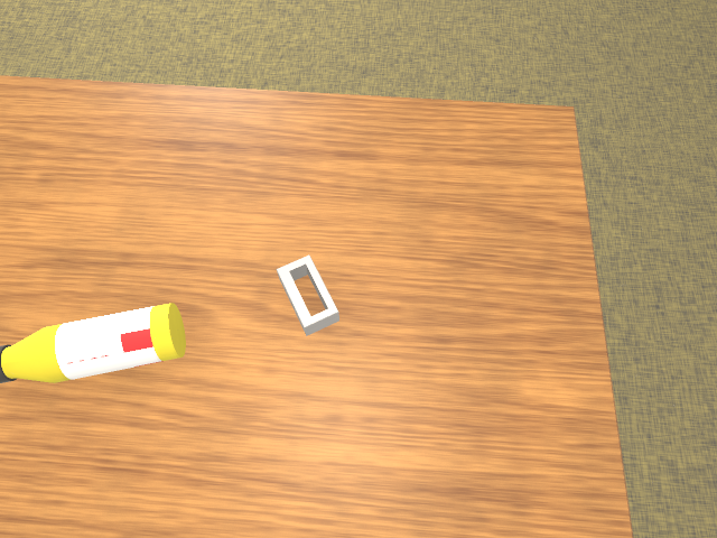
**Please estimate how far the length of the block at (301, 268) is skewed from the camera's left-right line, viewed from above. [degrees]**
64

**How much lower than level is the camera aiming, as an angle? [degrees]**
65

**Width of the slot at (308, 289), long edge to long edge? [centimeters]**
1.6

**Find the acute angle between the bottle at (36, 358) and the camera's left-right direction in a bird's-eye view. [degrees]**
12

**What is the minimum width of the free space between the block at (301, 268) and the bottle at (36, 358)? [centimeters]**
9.1

